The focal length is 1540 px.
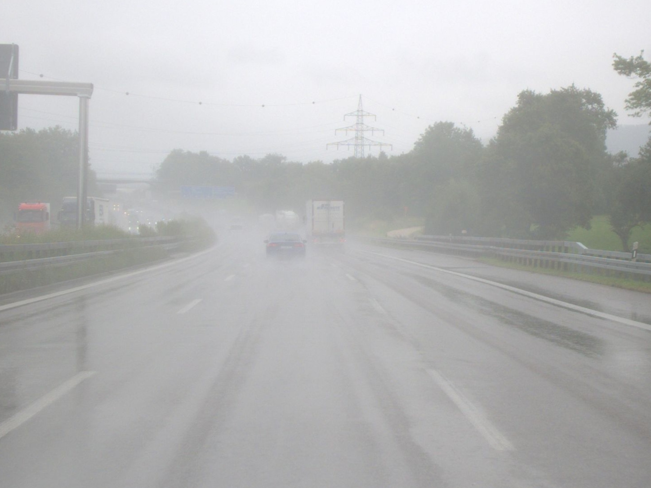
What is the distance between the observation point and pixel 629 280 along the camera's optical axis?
43381 millimetres

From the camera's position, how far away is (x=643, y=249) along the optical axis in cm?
4261

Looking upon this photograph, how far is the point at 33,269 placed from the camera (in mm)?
38966

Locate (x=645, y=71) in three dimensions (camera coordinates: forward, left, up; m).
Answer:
(72.27, -14.99, 8.03)

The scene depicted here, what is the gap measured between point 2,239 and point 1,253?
0.66 metres

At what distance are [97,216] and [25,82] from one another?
257 inches

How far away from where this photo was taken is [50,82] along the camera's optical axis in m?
66.4

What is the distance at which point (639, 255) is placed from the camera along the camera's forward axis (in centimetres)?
4264

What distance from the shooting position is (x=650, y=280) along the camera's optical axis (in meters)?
42.2

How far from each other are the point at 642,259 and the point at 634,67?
104ft

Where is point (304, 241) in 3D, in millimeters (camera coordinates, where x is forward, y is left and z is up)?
(66884, 905, 107)

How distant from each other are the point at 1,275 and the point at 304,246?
109 feet

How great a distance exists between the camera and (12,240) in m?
39.2

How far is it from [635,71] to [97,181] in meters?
25.6

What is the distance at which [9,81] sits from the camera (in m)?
66.2

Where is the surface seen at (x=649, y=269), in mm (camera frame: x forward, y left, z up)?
(42787, -9009, -711)

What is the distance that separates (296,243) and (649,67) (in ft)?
62.6

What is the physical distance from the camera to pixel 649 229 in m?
42.6
